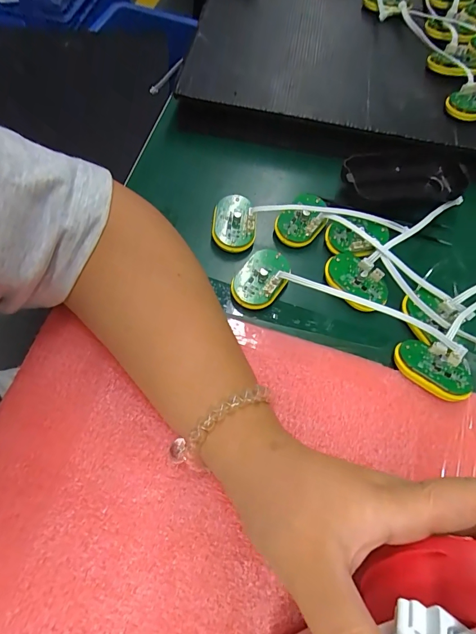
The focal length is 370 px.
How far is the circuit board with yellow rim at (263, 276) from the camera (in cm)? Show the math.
Edge pixels: (281, 254), (240, 305)
Actual size: about 5.1 cm
Size in pixels = sqrt((281 - 240)^2 + (305 - 254)^2) = 65 px
Distance = focal length * actual size / size in pixels = 370 * 5.1 / 65 = 29.0 cm
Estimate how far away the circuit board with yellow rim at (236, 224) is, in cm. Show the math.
Edge pixels: (234, 194), (234, 254)
Actual size: about 5.0 cm
Size in pixels = 254 - 194 = 60 px
Distance = focal length * actual size / size in pixels = 370 * 5.0 / 60 = 30.8 cm
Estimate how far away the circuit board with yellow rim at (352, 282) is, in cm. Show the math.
Edge pixels: (332, 255), (383, 304)
Actual size: about 5.6 cm
Size in pixels = sqrt((383 - 332)^2 + (304 - 255)^2) = 71 px
Distance = focal length * actual size / size in pixels = 370 * 5.6 / 71 = 29.2 cm
